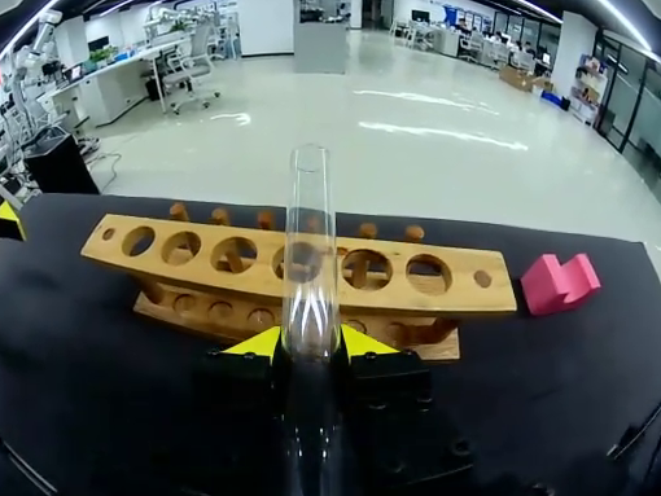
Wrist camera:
Judging by eye, the wooden rack at column 394, row 294 is 0.4ft from the camera.
Judging by eye, the spot at column 171, row 109 is 7.7ft from the camera.
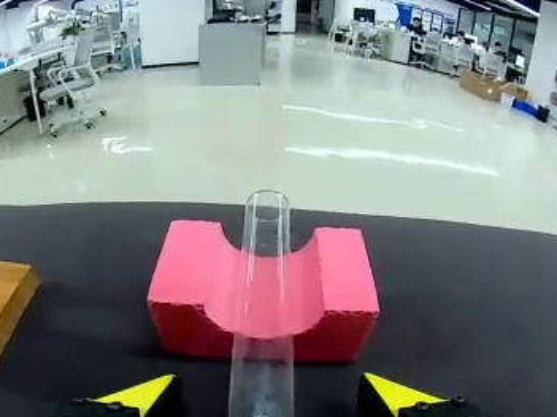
Judging by eye, the spot at column 318, row 395 is 0.4ft from the camera.
Judging by eye, the pink block at column 332, row 297 is 0.4ft from the camera.
